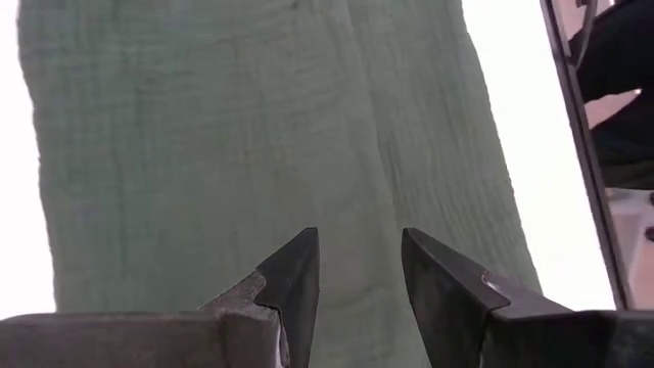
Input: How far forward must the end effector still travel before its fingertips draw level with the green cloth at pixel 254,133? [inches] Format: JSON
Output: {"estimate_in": 3.4}
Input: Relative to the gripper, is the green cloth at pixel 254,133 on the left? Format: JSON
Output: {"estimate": true}
